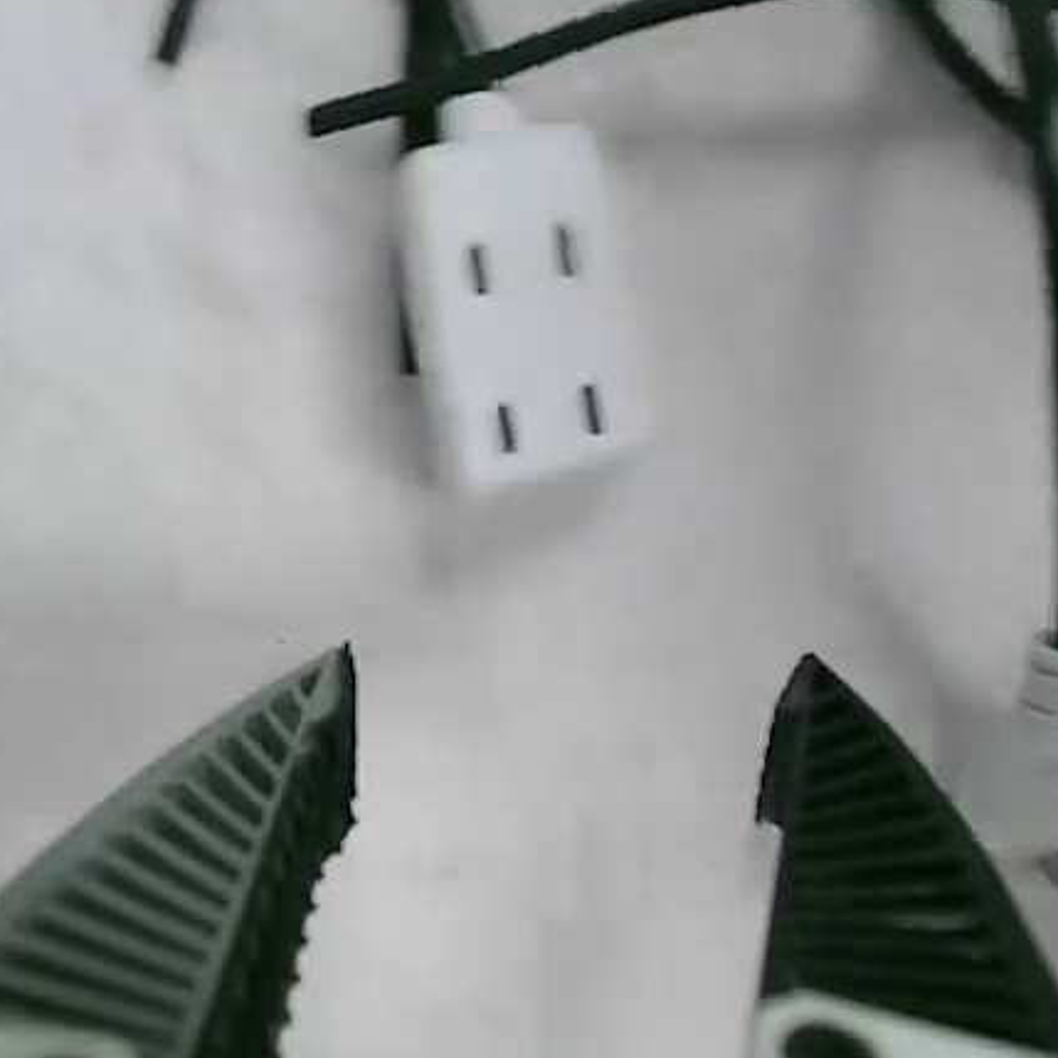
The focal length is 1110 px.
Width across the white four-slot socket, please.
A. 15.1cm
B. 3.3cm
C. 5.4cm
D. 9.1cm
B

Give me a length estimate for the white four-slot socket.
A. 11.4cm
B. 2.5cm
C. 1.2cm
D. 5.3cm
D

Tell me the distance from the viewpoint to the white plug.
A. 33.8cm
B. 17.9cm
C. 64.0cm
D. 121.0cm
B

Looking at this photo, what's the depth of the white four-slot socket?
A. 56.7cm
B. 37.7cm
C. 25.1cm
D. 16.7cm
D

